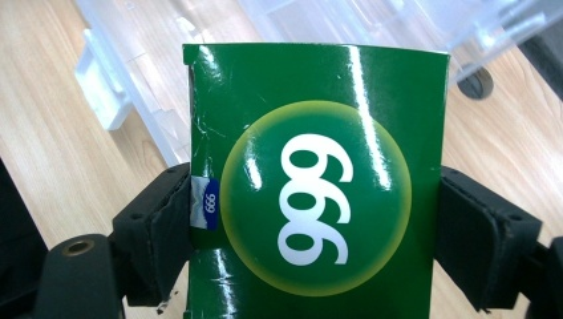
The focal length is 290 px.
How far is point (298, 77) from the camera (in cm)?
7.7
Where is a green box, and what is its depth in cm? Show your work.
Position in the image: (318, 121)
Opposite edges: (193, 180), (438, 180)
Size in the image = 438 - 193 = 245 px
Actual size ≈ 7.0 cm
Distance = focal length × actual size / size in the image = 290 × 7.0 / 245 = 8.3 cm
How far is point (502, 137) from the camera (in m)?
0.354
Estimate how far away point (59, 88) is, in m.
0.316
